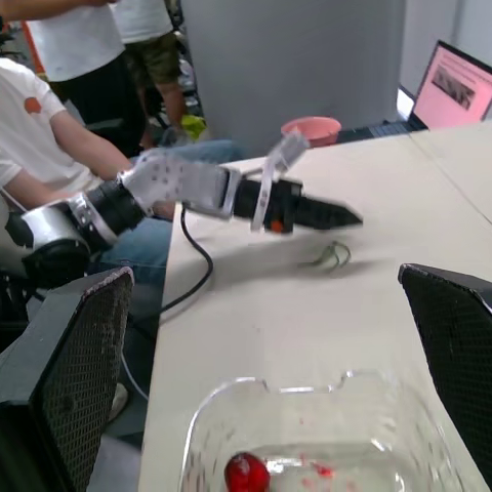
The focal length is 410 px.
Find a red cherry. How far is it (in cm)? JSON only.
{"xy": [246, 472], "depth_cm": 27.4}
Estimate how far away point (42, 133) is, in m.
0.925
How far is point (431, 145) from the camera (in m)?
0.636
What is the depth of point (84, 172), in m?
0.979
